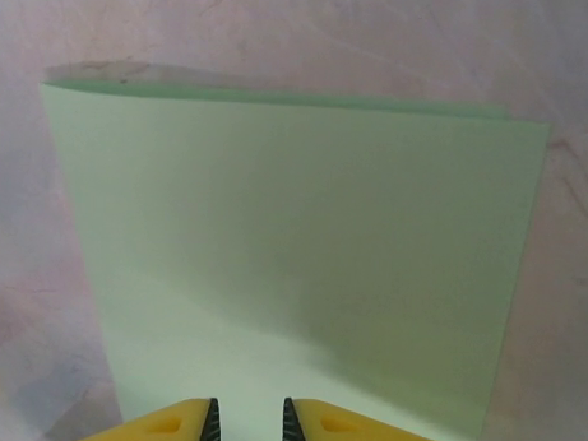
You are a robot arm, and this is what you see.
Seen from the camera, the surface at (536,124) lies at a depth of 0.07 m.
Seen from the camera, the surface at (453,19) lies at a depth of 0.07 m.
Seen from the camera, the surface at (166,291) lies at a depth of 0.12 m.
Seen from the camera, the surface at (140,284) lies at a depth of 0.12 m.
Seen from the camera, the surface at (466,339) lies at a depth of 0.08 m.
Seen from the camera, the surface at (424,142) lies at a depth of 0.07 m.
